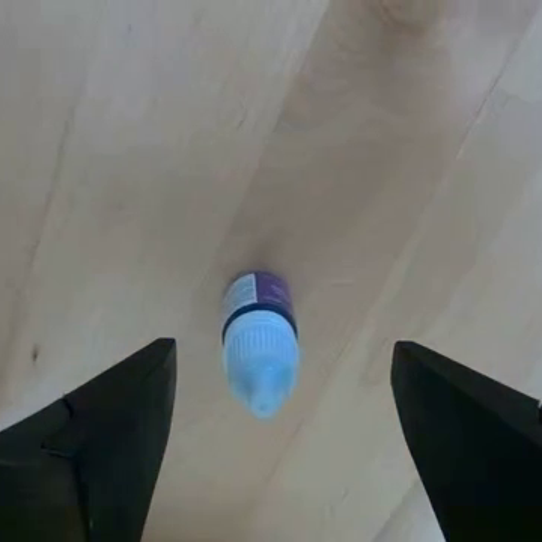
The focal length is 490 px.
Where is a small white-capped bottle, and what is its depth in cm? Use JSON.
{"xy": [261, 348], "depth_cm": 11.0}
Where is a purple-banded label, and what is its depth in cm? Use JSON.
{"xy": [258, 286], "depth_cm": 12.8}
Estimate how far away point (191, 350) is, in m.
0.15
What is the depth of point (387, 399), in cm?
15.4
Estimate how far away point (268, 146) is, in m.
0.12
